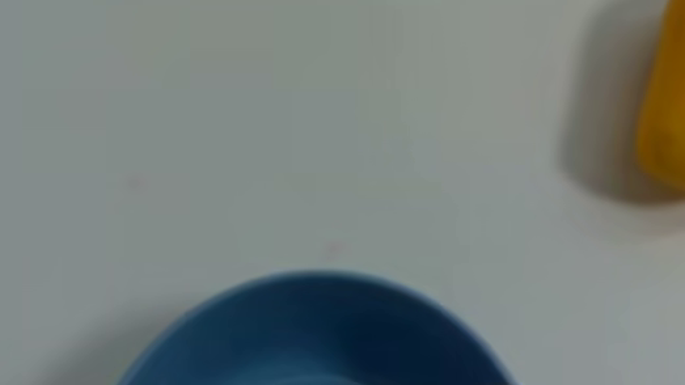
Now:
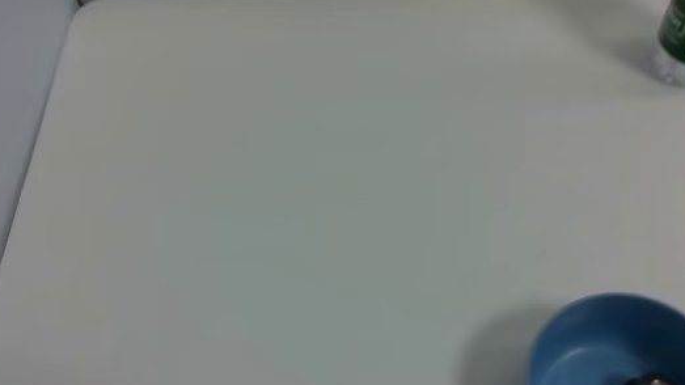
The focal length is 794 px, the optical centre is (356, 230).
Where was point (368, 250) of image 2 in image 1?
out of view
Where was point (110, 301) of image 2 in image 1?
out of view
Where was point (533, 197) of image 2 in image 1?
[39, 112]
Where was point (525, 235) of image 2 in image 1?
[31, 187]
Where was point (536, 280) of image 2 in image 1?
[62, 273]
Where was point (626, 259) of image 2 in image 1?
[227, 194]
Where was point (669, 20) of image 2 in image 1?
out of view
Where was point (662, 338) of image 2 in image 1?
[303, 332]
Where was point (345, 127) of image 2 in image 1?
out of view
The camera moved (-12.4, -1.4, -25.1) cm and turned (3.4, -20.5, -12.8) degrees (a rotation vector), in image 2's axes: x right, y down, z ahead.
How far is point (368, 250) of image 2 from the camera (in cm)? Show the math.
In image 1: out of view, so can't triangulate
Depth by eye ≈ 56.2 cm
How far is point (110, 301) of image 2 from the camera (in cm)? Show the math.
In image 1: out of view, so can't triangulate
Depth by eye ≈ 55.4 cm
